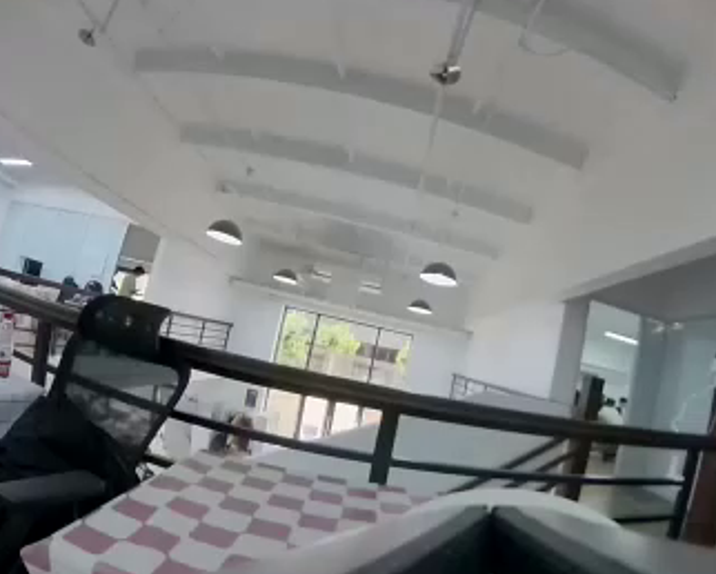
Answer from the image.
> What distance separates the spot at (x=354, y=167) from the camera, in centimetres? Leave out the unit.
462.3
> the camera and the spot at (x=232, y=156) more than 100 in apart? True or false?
True.
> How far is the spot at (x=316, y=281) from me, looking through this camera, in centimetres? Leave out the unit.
616.0
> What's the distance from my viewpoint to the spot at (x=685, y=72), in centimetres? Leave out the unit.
156.0
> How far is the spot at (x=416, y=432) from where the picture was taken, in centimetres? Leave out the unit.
238.5
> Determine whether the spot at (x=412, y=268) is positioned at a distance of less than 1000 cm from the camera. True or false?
True.
